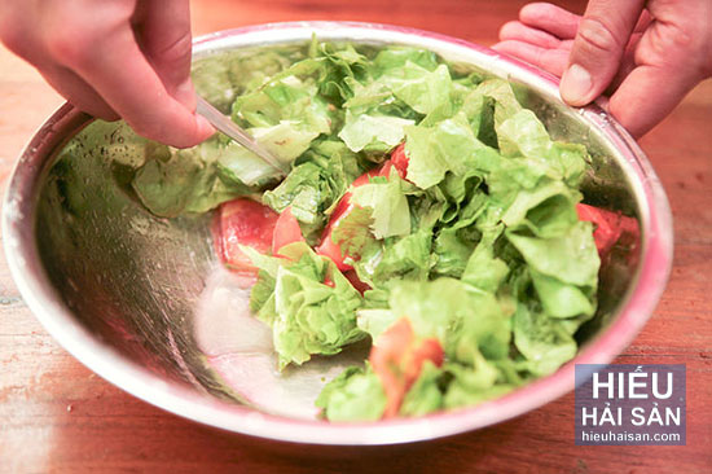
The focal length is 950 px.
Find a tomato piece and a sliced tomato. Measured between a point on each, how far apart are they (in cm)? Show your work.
Tomato piece: pixel (401, 361), depth ~ 35.1 cm
Sliced tomato: pixel (343, 211), depth ~ 45.2 cm
Difference across the image ~ 6.2 cm
Depth difference = 45.2 - 35.1 = 10.1 cm
Distance = sqrt(difference across the image**2 + depth difference**2) = sqrt(6.2**2 + 10.1**2) = 11.9 cm
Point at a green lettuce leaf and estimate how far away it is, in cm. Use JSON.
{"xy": [306, 304], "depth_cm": 41.8}
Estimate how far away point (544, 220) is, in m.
0.394
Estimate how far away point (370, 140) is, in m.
0.456
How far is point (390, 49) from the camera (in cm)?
49.3
